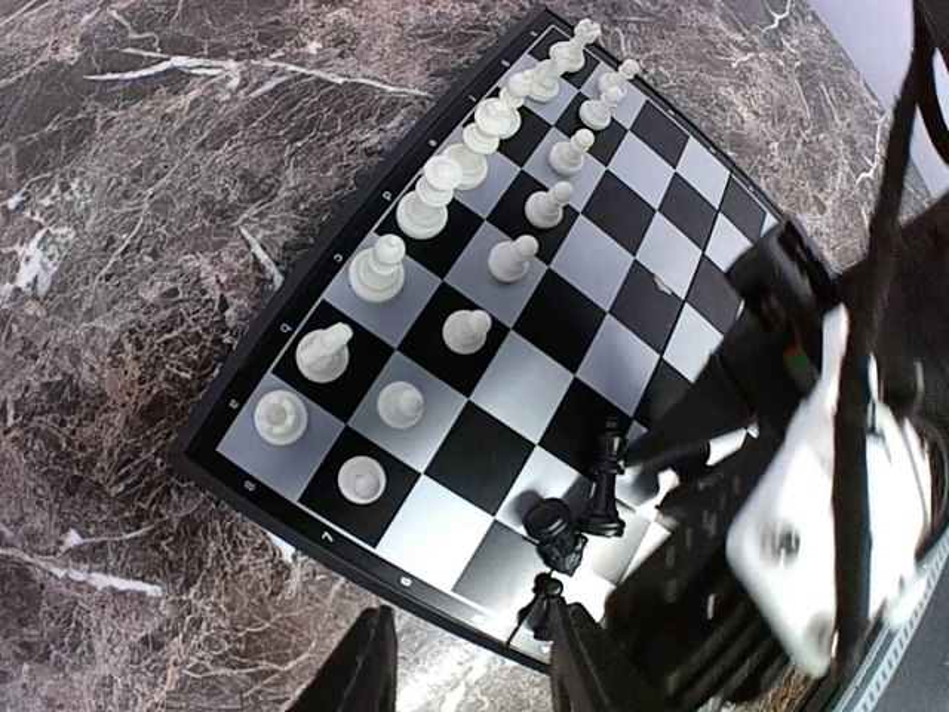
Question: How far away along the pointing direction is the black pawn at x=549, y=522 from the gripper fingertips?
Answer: 7.0 cm

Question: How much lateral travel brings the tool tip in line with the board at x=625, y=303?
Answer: Right: 6.6 cm

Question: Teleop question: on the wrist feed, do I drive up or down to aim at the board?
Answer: Up

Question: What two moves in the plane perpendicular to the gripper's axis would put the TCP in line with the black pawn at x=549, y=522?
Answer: Right: 2.8 cm and down: 3.5 cm

